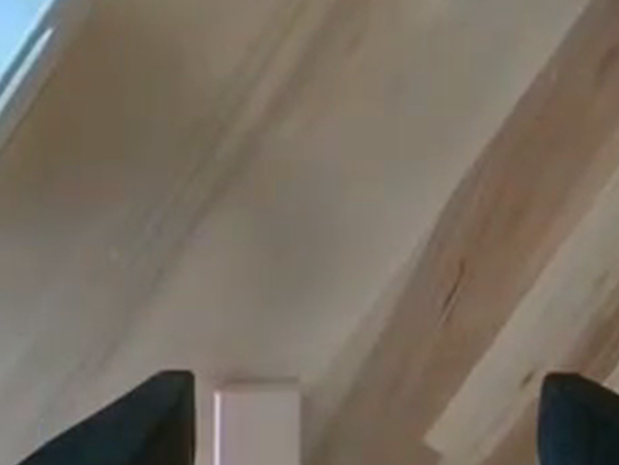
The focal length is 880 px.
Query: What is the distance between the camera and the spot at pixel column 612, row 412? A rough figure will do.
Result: 93 mm
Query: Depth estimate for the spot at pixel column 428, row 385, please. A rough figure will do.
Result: 313 mm
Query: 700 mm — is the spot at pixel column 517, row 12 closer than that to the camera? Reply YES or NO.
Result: YES
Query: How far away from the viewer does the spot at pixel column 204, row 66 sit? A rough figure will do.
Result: 299 mm
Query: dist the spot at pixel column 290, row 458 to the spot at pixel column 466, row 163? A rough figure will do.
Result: 120 mm
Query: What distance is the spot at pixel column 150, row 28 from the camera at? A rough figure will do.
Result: 297 mm
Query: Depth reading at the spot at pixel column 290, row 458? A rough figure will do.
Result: 301 mm
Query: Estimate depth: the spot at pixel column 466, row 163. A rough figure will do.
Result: 311 mm
